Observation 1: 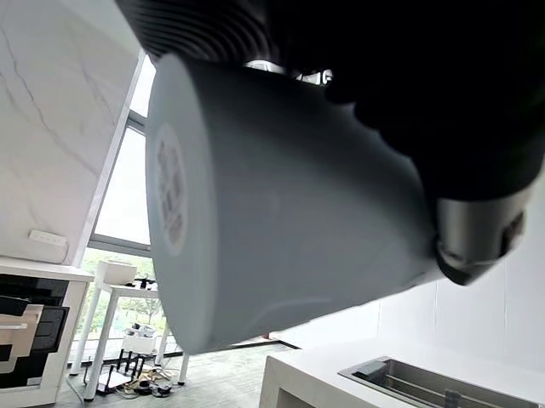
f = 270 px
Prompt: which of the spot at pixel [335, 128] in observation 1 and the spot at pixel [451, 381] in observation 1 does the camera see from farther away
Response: As for the spot at pixel [335, 128] in observation 1 and the spot at pixel [451, 381] in observation 1, the farther away is the spot at pixel [451, 381] in observation 1.

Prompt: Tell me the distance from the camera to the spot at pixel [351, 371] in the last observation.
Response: The spot at pixel [351, 371] in the last observation lies at roughly 68.1 centimeters from the camera.

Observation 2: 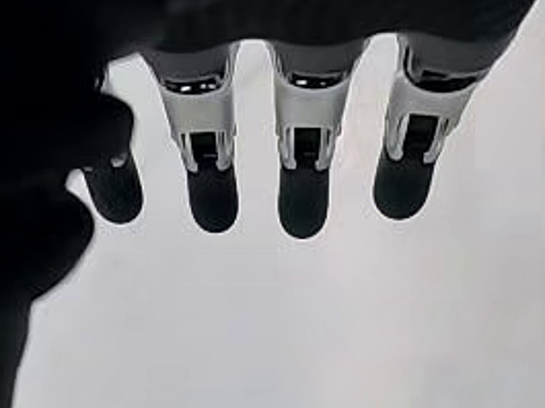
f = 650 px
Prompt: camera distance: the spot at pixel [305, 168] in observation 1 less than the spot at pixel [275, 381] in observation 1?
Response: Yes.

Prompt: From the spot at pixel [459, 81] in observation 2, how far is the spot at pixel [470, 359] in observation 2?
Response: The distance from the spot at pixel [459, 81] in observation 2 to the spot at pixel [470, 359] in observation 2 is 42.6 centimeters.

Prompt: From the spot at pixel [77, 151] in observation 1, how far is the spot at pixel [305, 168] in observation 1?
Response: The distance separating the spot at pixel [77, 151] in observation 1 and the spot at pixel [305, 168] in observation 1 is roughly 247.7 centimeters.

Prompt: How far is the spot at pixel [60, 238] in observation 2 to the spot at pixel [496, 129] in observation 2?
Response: Straight-line distance, the spot at pixel [60, 238] in observation 2 to the spot at pixel [496, 129] in observation 2: 58.4 centimeters.

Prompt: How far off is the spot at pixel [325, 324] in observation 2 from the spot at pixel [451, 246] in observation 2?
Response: distance from the spot at pixel [451, 246] in observation 2 to the spot at pixel [325, 324] in observation 2 is roughly 12.8 centimeters

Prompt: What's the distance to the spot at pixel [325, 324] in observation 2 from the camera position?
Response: The image puts the spot at pixel [325, 324] in observation 2 at a depth of 54.4 centimeters.

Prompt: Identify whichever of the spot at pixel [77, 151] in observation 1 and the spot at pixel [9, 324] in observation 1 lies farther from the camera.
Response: Seen from the camera, of the spot at pixel [77, 151] in observation 1 and the spot at pixel [9, 324] in observation 1 the further one is the spot at pixel [77, 151] in observation 1.

